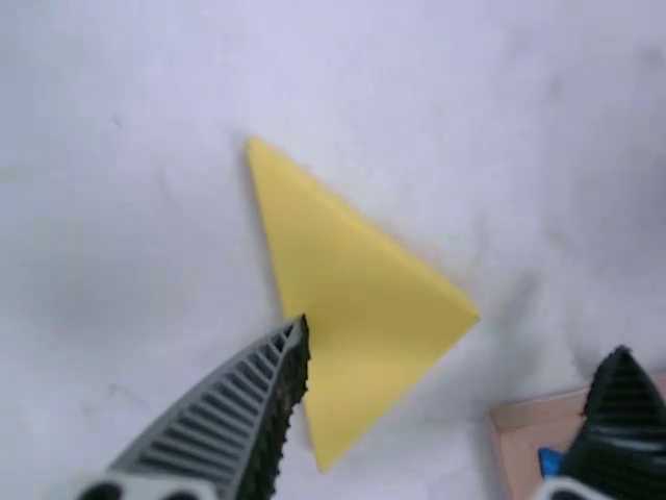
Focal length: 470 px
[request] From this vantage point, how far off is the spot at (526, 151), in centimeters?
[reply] 11.0 cm
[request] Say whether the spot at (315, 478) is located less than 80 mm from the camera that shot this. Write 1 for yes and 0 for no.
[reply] 0
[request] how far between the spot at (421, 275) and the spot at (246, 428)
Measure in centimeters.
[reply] 5.6 cm
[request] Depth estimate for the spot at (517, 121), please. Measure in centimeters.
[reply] 10.7 cm
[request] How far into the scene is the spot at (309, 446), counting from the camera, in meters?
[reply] 0.153 m
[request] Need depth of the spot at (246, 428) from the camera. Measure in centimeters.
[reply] 9.2 cm
